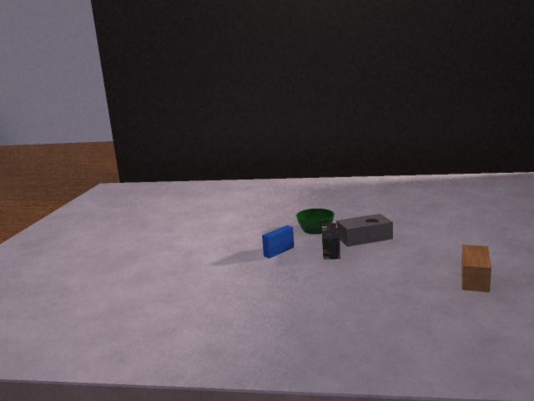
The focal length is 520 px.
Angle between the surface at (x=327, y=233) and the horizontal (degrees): 0°
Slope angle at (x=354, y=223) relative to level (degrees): 1°
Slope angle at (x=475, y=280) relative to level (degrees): 90°
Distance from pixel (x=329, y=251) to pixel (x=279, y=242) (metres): 0.087 metres
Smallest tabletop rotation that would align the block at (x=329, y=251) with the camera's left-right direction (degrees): 86°
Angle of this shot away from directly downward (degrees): 72°
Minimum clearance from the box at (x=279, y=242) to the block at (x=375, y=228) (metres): 0.085 metres
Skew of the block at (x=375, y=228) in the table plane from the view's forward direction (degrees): 77°
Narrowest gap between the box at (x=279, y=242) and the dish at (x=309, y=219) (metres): 0.052 metres
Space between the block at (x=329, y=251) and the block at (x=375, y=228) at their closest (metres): 0.007 metres
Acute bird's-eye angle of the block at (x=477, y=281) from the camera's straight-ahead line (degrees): 20°
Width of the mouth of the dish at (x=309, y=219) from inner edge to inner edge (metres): 0.065 metres
